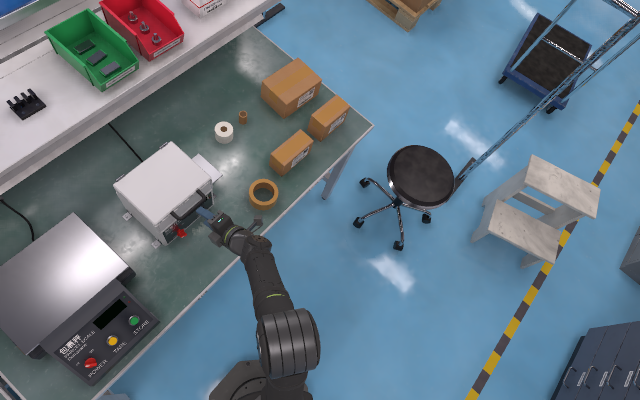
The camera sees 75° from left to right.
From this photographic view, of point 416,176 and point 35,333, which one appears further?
point 416,176

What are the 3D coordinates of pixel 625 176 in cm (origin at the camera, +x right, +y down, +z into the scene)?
(213.2, -16.4, 290.6)

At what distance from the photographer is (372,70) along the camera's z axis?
2860mm

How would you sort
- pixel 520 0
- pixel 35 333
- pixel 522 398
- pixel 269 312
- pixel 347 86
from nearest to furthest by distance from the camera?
pixel 269 312, pixel 35 333, pixel 522 398, pixel 347 86, pixel 520 0

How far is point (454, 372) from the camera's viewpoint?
84.57 inches

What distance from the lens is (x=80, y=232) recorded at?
1.28 m

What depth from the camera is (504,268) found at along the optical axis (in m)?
2.44

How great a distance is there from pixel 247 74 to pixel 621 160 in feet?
9.01

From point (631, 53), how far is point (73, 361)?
4.34m

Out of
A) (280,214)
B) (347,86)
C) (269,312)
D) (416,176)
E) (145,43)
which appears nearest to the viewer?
(269,312)

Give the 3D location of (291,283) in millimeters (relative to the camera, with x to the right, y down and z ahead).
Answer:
(-149, 436, 2174)

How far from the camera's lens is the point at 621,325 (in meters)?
2.06

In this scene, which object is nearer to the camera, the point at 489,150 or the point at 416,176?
the point at 416,176

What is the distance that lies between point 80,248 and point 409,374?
1622mm

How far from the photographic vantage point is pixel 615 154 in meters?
2.97

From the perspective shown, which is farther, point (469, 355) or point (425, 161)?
point (469, 355)

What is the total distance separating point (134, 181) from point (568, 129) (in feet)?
9.68

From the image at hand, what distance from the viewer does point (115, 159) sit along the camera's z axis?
1.48 metres

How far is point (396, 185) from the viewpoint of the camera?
1.96m

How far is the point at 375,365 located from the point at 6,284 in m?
1.59

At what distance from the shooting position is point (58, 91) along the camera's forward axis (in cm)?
115.6

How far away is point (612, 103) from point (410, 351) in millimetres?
2546

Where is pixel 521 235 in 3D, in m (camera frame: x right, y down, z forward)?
(1.092, 0.192, 2.258)
